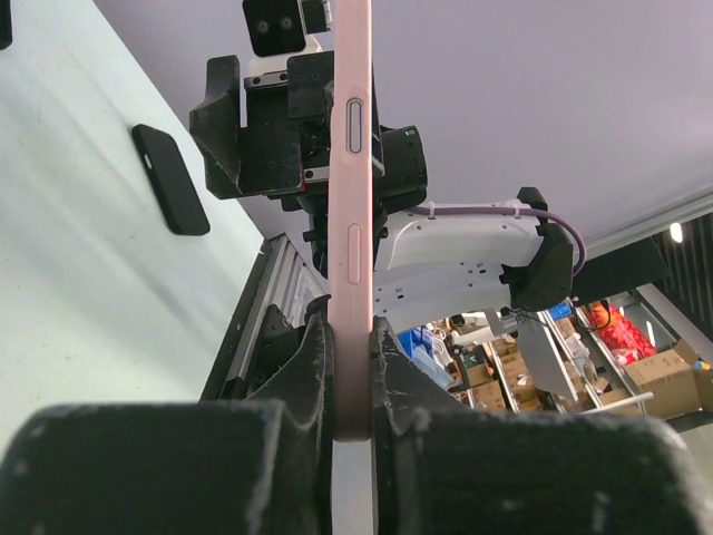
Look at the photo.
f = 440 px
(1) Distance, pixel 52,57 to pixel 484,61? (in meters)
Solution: 0.595 m
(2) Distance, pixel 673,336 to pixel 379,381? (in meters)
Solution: 5.100 m
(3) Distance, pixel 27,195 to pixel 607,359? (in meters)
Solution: 4.674 m
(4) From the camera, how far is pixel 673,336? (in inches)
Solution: 163.6 in
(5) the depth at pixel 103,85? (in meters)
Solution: 0.532 m
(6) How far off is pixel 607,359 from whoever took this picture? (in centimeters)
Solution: 411.6 cm
